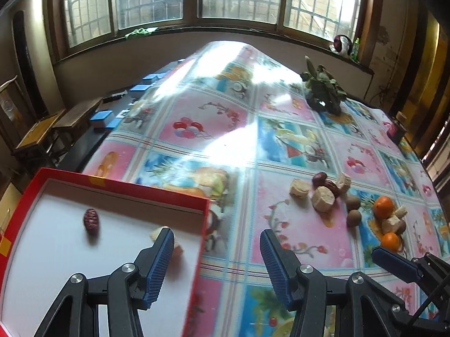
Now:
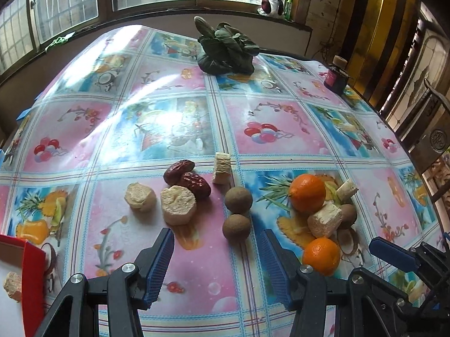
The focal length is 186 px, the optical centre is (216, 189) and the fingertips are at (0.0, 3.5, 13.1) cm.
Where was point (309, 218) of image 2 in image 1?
[383, 222]
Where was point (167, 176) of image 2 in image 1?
[314, 180]
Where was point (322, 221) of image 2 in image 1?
[391, 223]
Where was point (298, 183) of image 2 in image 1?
[381, 200]
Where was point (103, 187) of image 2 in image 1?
[264, 175]
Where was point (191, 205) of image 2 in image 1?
[333, 200]
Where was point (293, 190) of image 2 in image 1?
[379, 203]
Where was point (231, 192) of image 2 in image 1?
[350, 197]
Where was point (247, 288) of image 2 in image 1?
[356, 255]
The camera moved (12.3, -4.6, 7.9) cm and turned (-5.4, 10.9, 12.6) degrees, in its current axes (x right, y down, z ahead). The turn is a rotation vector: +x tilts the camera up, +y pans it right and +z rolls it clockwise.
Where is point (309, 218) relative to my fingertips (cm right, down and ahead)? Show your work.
Match in image 1: (383, 222)
Lens distortion: too large to triangulate
Depth ≈ 14.6 cm
Right of the camera ≈ 8.1 cm
Down from the camera ≈ 2.6 cm
From the fingertips = (right, down, depth) - fingertips = (8.1, 2.6, 14.6) - (0.0, 3.5, 13.1) = (8.1, -0.9, 1.5) cm
If I closed now, would that point be between the fingertips? no
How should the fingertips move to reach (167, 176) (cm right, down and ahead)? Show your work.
Match in image 1: (314, 180)
Lens distortion: too large to triangulate
Depth ≈ 15.7 cm
Right of the camera ≈ -4.3 cm
Down from the camera ≈ -1.0 cm
From the fingertips = (right, down, depth) - fingertips = (-4.3, -1.0, 15.7) - (0.0, 3.5, 13.1) = (-4.3, -4.5, 2.6) cm
If I closed now, would that point be between the fingertips? no
